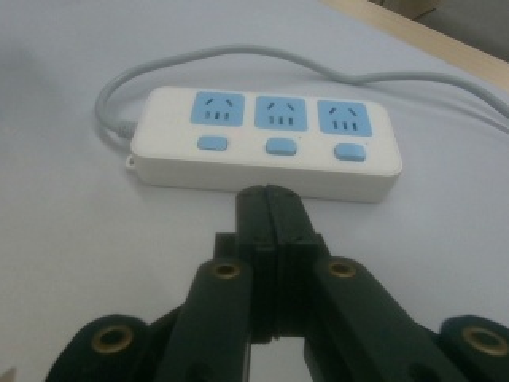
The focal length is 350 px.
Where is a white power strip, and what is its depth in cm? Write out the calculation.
Location: (229, 140)
Edges: (136, 133), (398, 154)
Apparent size = √((398 − 136)² + (154 − 133)²) = 263 px
Physical size ≈ 16.4 cm
Distance from the camera = focal length × physical size ÷ apparent size = 350 × 16.4 ÷ 263 = 21.8 cm
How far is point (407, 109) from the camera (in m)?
0.290
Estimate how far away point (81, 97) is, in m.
0.284
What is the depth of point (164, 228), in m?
0.210
